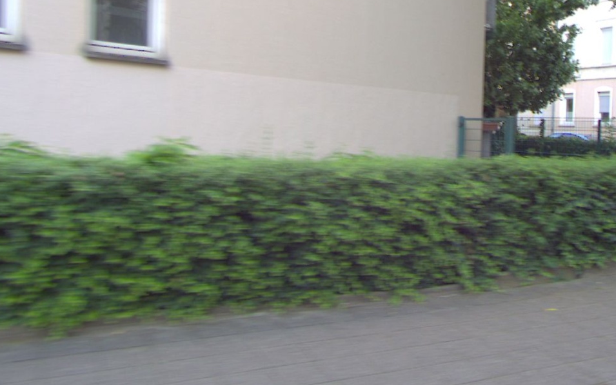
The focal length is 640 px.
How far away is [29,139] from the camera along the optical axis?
6.83 m

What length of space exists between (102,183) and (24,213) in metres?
0.50

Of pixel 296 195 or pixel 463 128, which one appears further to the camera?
pixel 463 128

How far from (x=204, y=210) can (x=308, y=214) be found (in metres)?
0.75

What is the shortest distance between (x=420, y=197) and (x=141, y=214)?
7.11 feet

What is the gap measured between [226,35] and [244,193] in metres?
4.14

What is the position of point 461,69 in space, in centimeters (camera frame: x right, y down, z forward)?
(304, -231, 1217)

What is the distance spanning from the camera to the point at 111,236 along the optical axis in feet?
14.6

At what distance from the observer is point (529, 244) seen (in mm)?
5815

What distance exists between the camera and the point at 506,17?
61.1 ft

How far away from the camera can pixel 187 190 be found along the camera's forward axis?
4615 millimetres

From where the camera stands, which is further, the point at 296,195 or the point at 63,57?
the point at 63,57

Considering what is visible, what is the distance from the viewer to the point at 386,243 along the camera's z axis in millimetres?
5200

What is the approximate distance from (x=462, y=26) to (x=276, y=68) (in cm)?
489

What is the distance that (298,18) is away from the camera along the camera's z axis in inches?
360

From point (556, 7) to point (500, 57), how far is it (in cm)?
233

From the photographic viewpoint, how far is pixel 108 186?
176 inches

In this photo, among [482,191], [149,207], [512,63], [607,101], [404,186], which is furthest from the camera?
[607,101]

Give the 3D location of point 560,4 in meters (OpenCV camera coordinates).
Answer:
(7.78, -5.53, 18.51)

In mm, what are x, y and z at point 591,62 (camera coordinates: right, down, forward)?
(16223, -7057, 34343)

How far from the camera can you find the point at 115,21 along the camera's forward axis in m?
9.23

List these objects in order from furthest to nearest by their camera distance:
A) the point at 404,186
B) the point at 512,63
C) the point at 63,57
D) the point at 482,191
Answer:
1. the point at 512,63
2. the point at 63,57
3. the point at 482,191
4. the point at 404,186

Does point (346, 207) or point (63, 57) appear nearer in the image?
point (346, 207)
